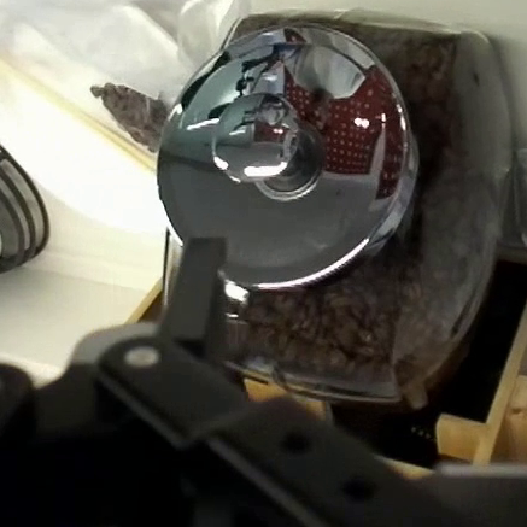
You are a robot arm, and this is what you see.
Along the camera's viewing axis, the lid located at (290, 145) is four hundred one millimetres out.
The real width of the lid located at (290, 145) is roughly one hundred twenty-three millimetres.
